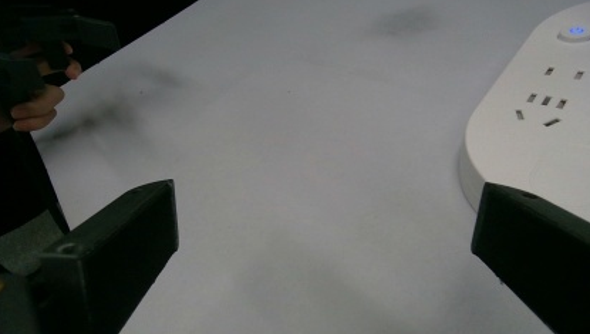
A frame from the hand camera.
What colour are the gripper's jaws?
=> The gripper's jaws are black.
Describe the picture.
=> Two dark gripper jaws frame a smudged, pale tabletop with a white power strip at the right and a hand holding a dark object at the upper left.
The surface at (384, 100) is how far from the camera? Use a full sentence.
=> The surface at (384, 100) lies at roughly 23.8 cm from the camera.
Work out how far the small blue light near (576, 30) is from the camera's viewpoint. Use a full sentence.
=> The small blue light near (576, 30) is at a depth of 18.0 cm.
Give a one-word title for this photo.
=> Workspace
the surface at (51, 104) further than 20 cm from cam
=> Yes.
Measure the surface at (394, 76) to the small blue light near (576, 30), straight line. Use a full sentence.
=> The 3D distance between the surface at (394, 76) and the small blue light near (576, 30) comes to 11.0 cm.
